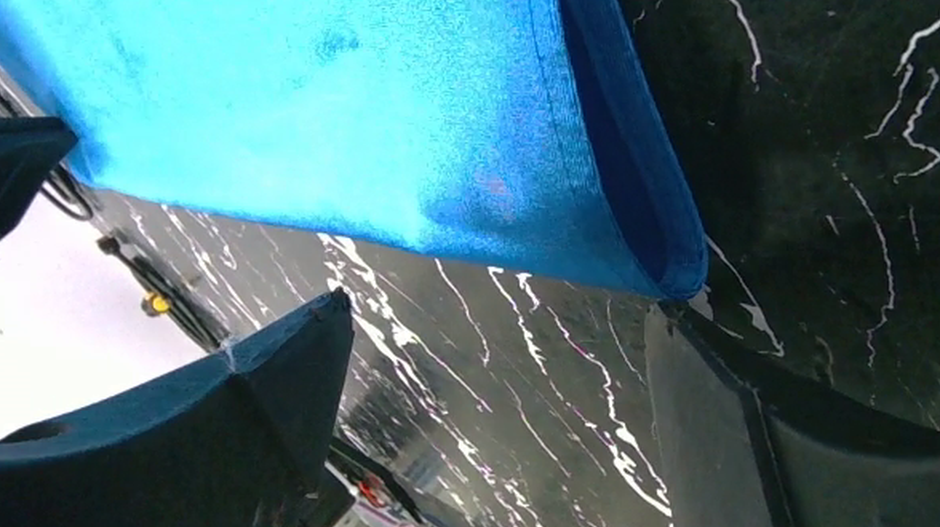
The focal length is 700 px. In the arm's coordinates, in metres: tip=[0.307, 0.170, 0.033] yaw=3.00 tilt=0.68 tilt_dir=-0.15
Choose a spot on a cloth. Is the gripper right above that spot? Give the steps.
Cloth: pixel (306, 18)
Where the gripper would land: (539, 261)
Gap right in the image: about -0.073 m
Gap up in the image: about 0.032 m
Image right, in the arm's axes = (cos(yaw), sin(yaw)) = (cos(3.00), sin(3.00)) = (-0.990, 0.141)
Image up, in the arm's axes = (-sin(yaw), cos(yaw)) = (-0.141, -0.990)
Move = gap right * image right + gap up * image up = -0.073 * (-0.990, 0.141) + 0.032 * (-0.141, -0.990) = (0.068, -0.042) m
New position = tip + move = (0.307, 0.170) + (0.068, -0.042) = (0.375, 0.128) m
Length of the move = sqrt(0.068^2 + (-0.042)^2) = 0.080 m
Lined up (within 0.02 m)? 0.080 >= 0.02, so no
